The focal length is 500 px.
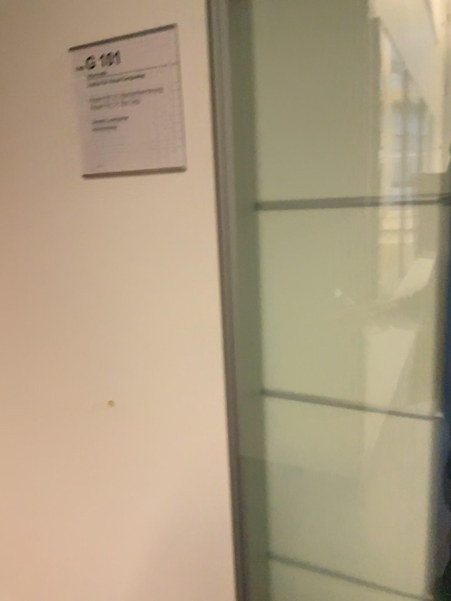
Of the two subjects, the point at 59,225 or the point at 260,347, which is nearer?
the point at 260,347

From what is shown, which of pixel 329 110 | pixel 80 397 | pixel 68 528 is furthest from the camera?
pixel 68 528

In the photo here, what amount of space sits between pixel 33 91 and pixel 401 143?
660 millimetres

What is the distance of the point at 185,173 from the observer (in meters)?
0.82

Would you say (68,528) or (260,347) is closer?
(260,347)

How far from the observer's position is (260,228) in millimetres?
874

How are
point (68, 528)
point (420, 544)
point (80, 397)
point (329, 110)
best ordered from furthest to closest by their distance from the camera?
point (68, 528) → point (80, 397) → point (420, 544) → point (329, 110)

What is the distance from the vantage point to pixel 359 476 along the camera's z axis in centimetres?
91

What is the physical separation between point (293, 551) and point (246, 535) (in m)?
0.12

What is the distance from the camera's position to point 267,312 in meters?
0.88

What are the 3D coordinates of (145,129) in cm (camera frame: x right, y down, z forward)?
(-13, -27, 83)

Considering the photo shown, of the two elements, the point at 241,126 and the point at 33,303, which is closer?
the point at 241,126

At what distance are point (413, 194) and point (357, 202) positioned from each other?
9 centimetres

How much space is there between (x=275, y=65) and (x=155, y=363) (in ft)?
1.82

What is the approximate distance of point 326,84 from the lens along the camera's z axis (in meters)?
0.80

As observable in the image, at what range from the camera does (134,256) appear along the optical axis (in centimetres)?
90

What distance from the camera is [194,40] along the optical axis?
30.3 inches

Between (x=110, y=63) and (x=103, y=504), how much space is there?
86cm

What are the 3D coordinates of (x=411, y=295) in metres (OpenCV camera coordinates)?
(0.30, 0.00, 0.81)

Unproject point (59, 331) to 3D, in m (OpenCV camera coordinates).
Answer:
(-0.34, 0.08, 1.02)

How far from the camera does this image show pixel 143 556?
1.04 m

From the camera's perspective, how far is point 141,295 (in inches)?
35.7

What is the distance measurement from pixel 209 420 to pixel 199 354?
12cm
